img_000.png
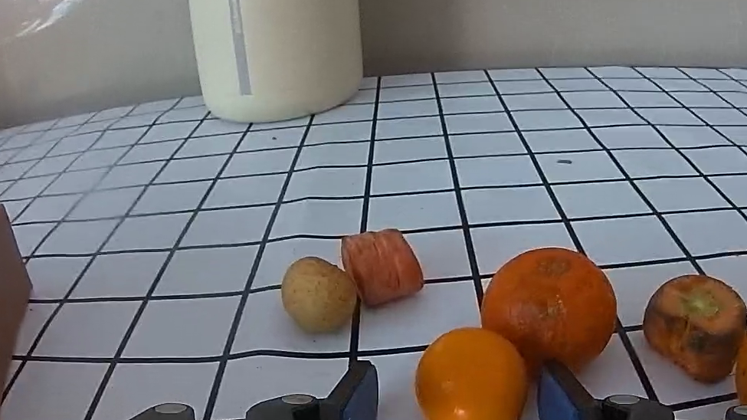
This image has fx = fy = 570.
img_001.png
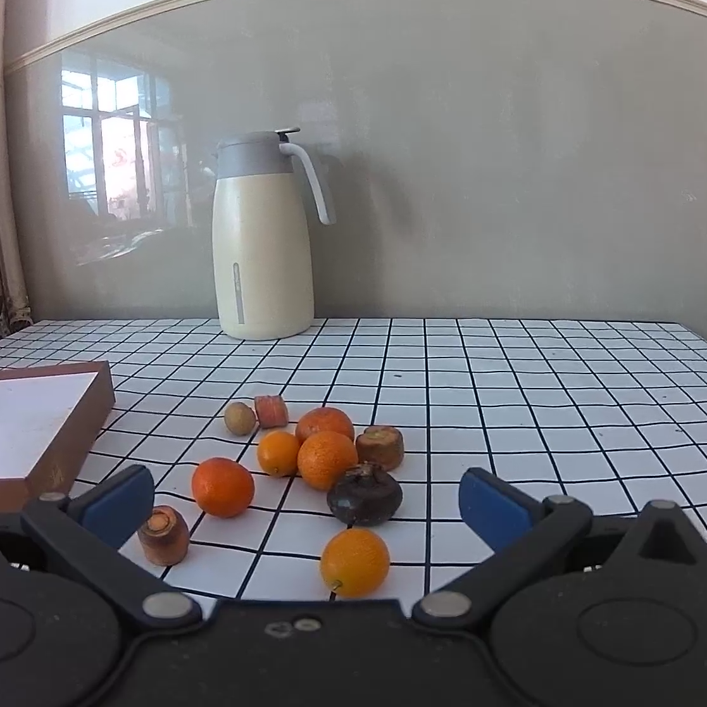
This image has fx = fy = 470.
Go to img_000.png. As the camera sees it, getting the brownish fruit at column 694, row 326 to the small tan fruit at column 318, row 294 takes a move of 4.8 inches left, 0.3 inches up and 0.9 inches forward.
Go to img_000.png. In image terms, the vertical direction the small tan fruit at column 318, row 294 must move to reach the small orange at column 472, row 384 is down.
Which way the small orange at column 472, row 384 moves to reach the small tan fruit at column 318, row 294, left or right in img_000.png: left.
